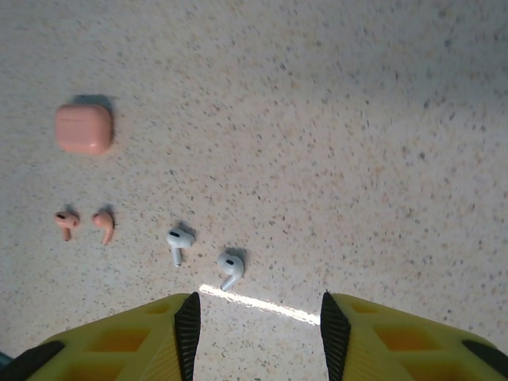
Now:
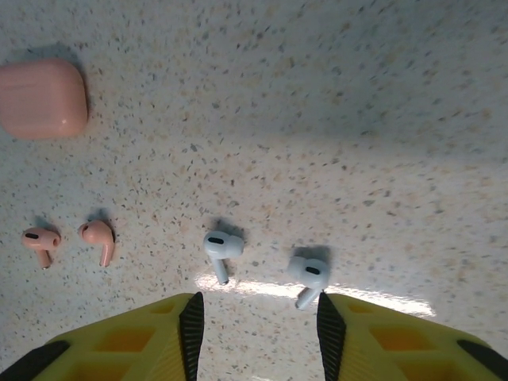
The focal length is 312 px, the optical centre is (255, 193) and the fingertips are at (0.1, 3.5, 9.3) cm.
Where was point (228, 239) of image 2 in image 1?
[182, 234]
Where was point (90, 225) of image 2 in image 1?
[99, 214]
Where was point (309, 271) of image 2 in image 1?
[228, 263]
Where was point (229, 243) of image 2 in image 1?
[183, 237]
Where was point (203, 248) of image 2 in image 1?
[166, 238]
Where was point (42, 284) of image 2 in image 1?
[61, 253]
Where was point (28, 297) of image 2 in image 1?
[49, 261]
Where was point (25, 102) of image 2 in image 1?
[72, 130]
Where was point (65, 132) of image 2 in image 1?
[94, 151]
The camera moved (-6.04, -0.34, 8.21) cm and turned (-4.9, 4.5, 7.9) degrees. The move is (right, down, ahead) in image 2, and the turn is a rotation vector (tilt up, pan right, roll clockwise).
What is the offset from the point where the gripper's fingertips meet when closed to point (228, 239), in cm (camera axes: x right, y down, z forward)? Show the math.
In image 1: (182, 234)
Lens distortion: small
With the camera's turn undone = (182, 234) rotated by (4.9, -4.5, -7.9) degrees = (161, 219)
Parallax in x = 161 − 228 = -67 px
Pixels from centre = 161 − 255 = -94 px
Depth = (focal length × move right − pixels from centre × move ahead) ÷ parallax = (312 × (-6.04) − (-94) × 8.21) ÷ (-67) = (-1884.48 − (-771.74)) ÷ (-67) = -1112.74 ÷ (-67) = 16.6 cm
Right of the camera = (x − centre x) × depth ÷ focal length = (228 − 255) × 16.6 ÷ 312 = -1.4 cm
Down from the camera = (y − centre y) × depth ÷ focal length = (239 − 193) × 16.6 ÷ 312 = 2.4 cm
From the fingertips = (right, down, depth) − fingertips = (-1.4, 2.4, 16.6) − (0.1, 3.5, 9.3) = (-1.5, -1.1, 7.3) cm
Between the fingers? no
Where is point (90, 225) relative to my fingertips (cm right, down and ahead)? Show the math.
In image 1: (99, 214)
Lens distortion: small
With the camera's turn undone = (99, 214) rotated by (4.9, -4.5, -7.9) degrees = (71, 211)
Parallax in x = 71 − 90 = -19 px
Pixels from centre = 71 − 255 = -184 px
Depth = (focal length × move right − pixels from centre × move ahead) ÷ parallax = (312 × (-6.04) − (-184) × 8.21) ÷ (-19) = (-1884.48 − (-1510.64)) ÷ (-19) = -373.84 ÷ (-19) = 19.7 cm
Right of the camera = (x − centre x) × depth ÷ focal length = (90 − 255) × 19.7 ÷ 312 = -10.4 cm
Down from the camera = (y − centre y) × depth ÷ focal length = (225 − 193) × 19.7 ÷ 312 = 2.0 cm
From the fingertips = (right, down, depth) − fingertips = (-10.4, 2.0, 19.7) − (0.1, 3.5, 9.3) = (-10.5, -1.5, 10.4) cm
Between the fingers? no
